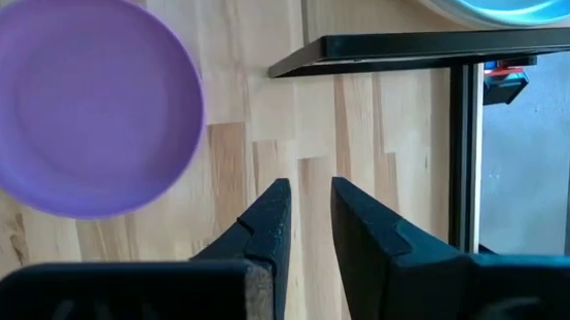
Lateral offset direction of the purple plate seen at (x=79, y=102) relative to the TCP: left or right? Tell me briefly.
Confirmed: left.
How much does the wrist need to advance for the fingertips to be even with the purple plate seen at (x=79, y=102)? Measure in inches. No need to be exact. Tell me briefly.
8 inches more.
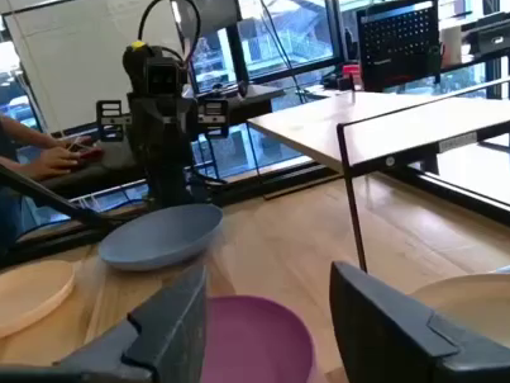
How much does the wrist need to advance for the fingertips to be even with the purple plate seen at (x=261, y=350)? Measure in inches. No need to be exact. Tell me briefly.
8 inches more.
